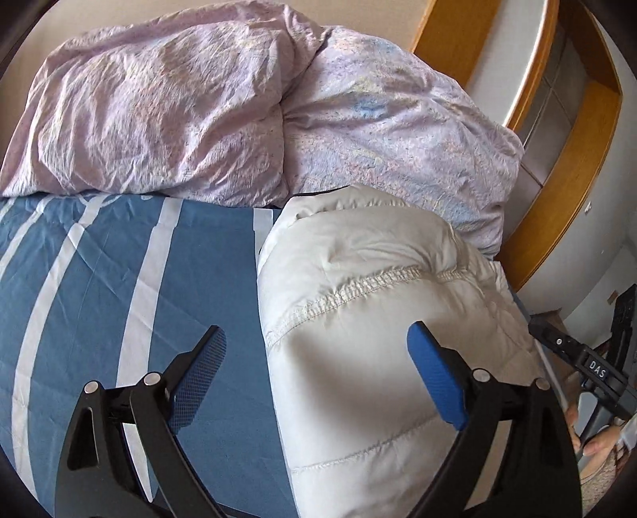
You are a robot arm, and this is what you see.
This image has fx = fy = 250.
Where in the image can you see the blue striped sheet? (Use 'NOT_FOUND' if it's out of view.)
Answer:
(120, 279)
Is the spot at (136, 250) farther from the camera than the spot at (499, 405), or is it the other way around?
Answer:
The spot at (136, 250)
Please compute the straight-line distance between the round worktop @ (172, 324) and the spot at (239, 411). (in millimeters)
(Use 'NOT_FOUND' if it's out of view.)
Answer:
NOT_FOUND
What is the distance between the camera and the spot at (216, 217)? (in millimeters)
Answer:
304 mm
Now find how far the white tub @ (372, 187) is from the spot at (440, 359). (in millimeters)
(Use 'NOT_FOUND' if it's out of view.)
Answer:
NOT_FOUND
